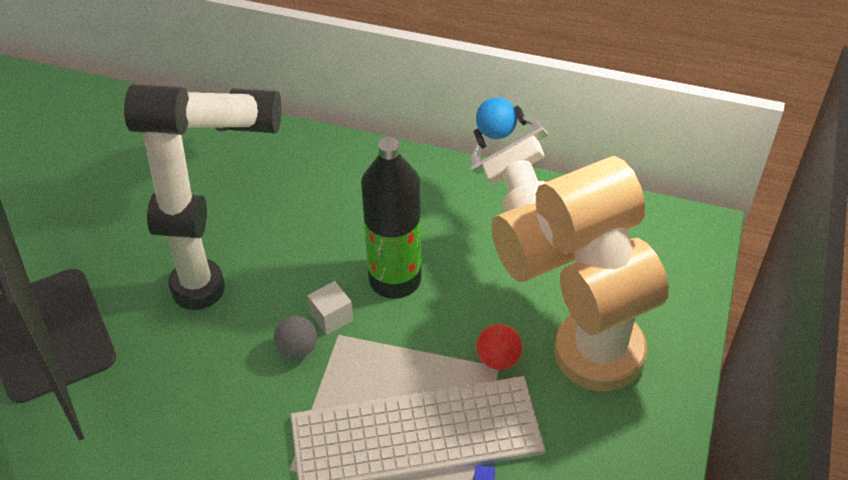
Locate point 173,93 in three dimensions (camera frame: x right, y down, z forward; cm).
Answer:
(-34.3, -20.0, 144.4)

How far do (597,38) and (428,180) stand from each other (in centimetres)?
156.7

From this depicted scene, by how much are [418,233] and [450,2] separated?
1.914m

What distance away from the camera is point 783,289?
1.591 m

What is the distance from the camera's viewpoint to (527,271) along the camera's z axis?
4.978ft

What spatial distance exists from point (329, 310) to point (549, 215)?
390mm

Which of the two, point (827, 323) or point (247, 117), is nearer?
point (827, 323)

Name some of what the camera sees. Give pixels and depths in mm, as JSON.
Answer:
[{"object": "cube", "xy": [330, 307], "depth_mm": 1652}, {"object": "keyboard", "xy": [417, 433], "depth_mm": 1548}]

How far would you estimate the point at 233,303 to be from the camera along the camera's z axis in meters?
1.721

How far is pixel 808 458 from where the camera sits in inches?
44.40

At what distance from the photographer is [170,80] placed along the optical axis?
81.87 inches

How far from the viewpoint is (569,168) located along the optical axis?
1932mm

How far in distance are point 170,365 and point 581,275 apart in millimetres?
656

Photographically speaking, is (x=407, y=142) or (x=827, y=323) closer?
(x=827, y=323)

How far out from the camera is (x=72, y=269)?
175.7 centimetres

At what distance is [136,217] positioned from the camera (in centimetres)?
184.3

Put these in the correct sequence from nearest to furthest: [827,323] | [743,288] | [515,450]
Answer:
[827,323], [515,450], [743,288]

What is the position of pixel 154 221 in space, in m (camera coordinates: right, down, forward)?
(-0.400, -0.027, 1.568)
